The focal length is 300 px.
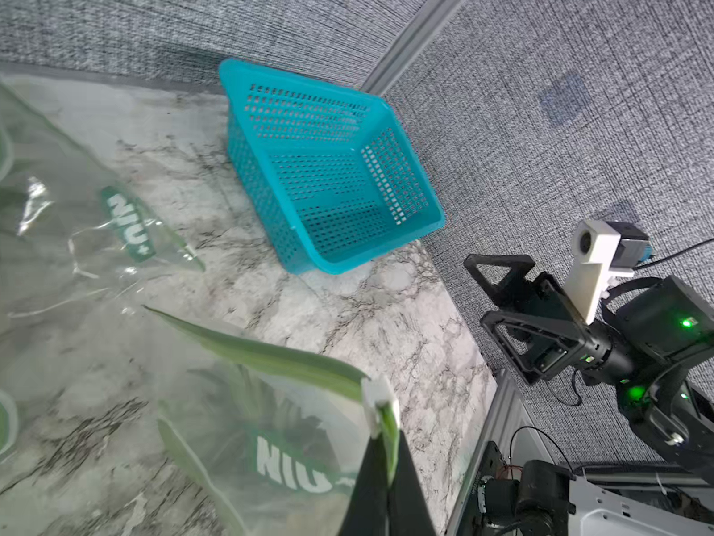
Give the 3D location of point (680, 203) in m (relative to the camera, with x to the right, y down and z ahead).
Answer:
(0.544, -0.103, 0.457)

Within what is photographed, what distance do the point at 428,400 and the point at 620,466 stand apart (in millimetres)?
527

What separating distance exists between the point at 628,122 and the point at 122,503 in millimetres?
790

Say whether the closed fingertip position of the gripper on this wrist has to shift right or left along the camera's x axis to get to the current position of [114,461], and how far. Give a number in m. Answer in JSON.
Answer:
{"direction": "left", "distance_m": 0.202}

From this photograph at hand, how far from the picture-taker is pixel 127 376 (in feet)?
0.919

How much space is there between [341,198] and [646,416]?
0.495m

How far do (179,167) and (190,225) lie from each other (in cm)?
7.2

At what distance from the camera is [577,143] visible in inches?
20.45

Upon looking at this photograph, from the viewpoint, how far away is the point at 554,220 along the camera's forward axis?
0.575 metres

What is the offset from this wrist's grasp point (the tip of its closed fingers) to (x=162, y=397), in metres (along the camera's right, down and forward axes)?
(-0.185, 0.060, 0.195)

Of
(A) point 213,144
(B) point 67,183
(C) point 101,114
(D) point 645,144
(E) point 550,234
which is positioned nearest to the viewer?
(B) point 67,183

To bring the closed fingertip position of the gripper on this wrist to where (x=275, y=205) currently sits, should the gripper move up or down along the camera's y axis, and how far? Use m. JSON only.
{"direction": "up", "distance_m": 0.121}

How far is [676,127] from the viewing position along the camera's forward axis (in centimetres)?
43.7

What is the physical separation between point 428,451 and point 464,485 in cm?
9.7

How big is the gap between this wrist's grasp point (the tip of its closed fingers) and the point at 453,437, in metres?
0.514

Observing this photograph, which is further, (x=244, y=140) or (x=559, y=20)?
(x=559, y=20)

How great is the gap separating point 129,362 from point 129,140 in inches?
8.90

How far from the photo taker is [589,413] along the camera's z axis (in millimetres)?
639

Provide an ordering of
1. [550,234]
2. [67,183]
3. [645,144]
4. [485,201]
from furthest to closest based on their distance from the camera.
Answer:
[485,201] > [550,234] > [645,144] > [67,183]

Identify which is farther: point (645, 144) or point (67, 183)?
point (645, 144)

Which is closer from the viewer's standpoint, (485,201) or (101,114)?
(101,114)

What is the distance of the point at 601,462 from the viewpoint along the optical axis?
651mm

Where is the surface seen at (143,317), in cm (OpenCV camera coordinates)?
(-20.1, 4.4, 30.2)

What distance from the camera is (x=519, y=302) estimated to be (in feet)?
1.004

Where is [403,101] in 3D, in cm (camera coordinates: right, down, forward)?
(11.0, -35.8, 68.7)

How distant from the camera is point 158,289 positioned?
1.043 ft

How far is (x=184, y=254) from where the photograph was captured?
0.341 meters
